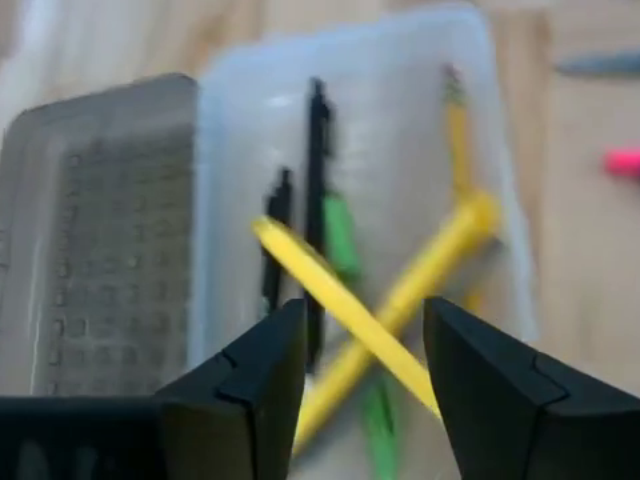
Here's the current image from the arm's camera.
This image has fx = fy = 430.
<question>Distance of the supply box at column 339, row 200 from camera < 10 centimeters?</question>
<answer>no</answer>
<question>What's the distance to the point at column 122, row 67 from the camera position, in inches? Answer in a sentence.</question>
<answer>From where the picture was taken, the point at column 122, row 67 is about 11.2 inches away.</answer>
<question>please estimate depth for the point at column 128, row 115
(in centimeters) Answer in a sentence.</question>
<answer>In camera coordinates, the point at column 128, row 115 has a depth of 25.1 centimeters.</answer>
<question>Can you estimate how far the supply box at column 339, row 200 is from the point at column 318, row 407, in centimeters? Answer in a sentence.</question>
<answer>A string stretched from the point at column 318, row 407 to the supply box at column 339, row 200 would measure 9.0 centimeters.</answer>
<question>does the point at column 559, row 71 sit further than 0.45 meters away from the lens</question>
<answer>no</answer>
